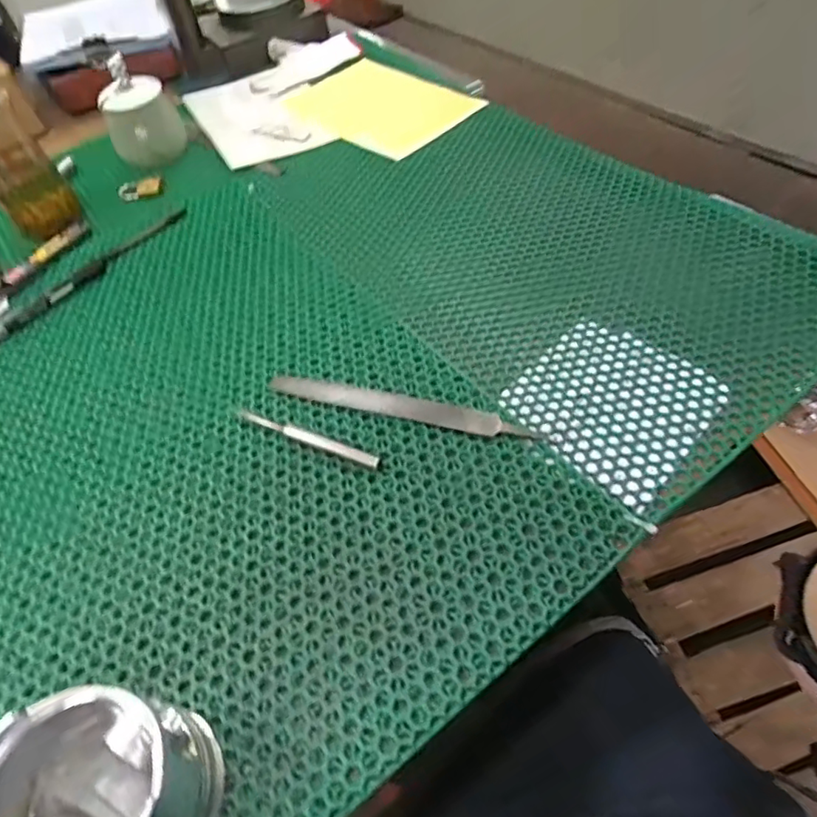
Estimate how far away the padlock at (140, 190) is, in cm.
69.3
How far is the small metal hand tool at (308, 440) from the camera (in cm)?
44.1
